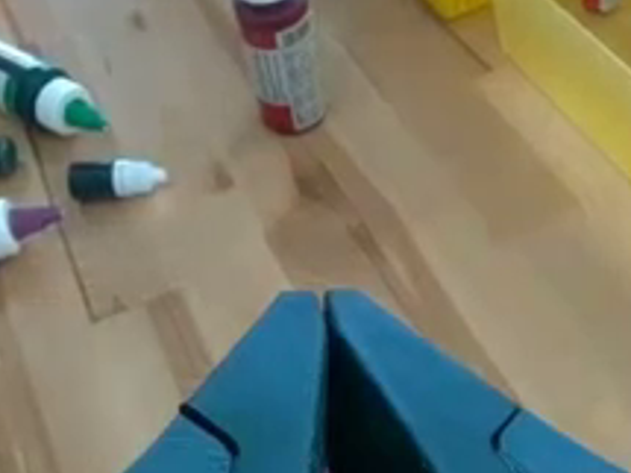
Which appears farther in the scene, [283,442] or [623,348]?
[623,348]

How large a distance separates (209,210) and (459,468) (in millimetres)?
392

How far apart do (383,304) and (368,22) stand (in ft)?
0.614

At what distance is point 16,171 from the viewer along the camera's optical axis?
0.489 m

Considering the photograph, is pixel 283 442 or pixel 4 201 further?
pixel 4 201

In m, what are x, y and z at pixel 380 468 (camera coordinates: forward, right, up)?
(0.084, 0.005, -0.020)

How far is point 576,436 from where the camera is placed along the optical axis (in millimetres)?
363

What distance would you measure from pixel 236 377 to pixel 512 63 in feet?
1.425

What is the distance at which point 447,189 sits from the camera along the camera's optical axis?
444 millimetres

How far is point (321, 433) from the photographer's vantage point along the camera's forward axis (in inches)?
3.00

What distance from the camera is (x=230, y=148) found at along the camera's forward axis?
0.478m

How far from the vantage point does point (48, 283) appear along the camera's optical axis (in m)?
0.440

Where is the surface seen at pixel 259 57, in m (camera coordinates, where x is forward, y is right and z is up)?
(0.441, -0.027, 0.084)

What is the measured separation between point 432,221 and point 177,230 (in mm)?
119

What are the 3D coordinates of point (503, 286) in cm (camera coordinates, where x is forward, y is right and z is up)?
(40.8, 7.8, -2.0)

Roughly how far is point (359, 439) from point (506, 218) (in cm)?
35.0

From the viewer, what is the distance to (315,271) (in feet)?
1.394

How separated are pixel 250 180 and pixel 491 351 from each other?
0.145 m

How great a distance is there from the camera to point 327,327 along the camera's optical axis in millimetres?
96

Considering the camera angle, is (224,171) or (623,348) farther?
(224,171)

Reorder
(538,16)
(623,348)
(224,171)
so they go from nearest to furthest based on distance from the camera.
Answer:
(623,348), (538,16), (224,171)

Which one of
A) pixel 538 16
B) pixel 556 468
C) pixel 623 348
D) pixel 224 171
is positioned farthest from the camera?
pixel 224 171

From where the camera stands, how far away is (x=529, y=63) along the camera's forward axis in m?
0.469
